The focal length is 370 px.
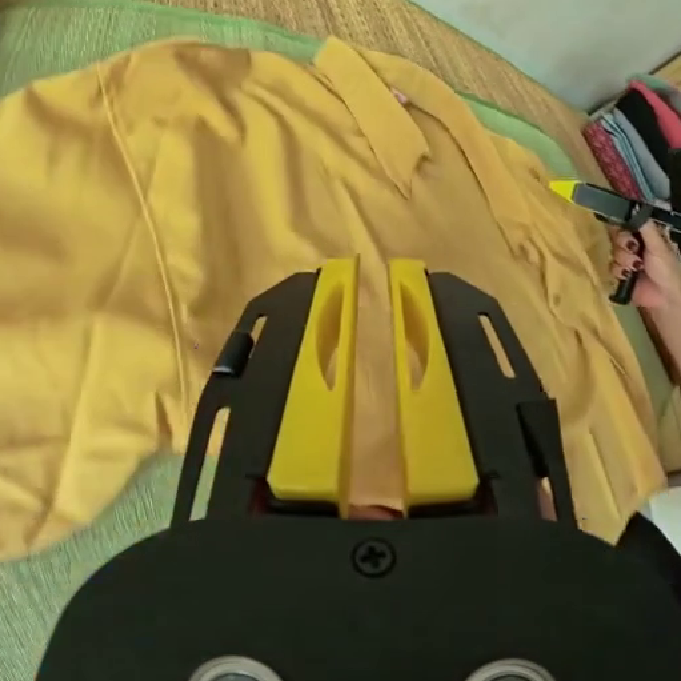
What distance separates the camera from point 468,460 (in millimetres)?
69

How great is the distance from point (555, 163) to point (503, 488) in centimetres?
84.0

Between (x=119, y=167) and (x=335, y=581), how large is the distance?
235mm

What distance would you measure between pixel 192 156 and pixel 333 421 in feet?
0.694

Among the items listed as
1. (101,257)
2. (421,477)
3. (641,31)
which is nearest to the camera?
(421,477)

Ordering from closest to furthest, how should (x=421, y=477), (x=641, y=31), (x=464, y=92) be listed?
1. (x=421, y=477)
2. (x=464, y=92)
3. (x=641, y=31)

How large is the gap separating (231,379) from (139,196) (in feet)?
0.558

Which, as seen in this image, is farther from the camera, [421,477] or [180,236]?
[180,236]

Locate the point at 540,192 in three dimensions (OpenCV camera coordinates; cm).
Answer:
(33.4, -23.8, 53.5)

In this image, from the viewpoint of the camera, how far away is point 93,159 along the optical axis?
179 mm

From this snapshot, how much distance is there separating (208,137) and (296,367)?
0.699ft

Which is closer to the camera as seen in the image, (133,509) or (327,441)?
(327,441)

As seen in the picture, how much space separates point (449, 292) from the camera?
0.340 feet

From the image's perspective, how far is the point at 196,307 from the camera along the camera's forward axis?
0.201 metres

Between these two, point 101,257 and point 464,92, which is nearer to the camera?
point 101,257

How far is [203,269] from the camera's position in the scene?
0.208 meters

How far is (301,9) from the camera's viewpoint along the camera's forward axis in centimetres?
35.3

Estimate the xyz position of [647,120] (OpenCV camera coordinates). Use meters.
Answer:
(0.965, -0.653, 0.789)

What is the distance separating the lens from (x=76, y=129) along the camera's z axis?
172 millimetres

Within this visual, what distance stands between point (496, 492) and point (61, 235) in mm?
225

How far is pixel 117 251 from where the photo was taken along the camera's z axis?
0.611 feet

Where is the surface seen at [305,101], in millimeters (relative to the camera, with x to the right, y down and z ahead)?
(-35, -209, 290)

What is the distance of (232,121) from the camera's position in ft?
0.774
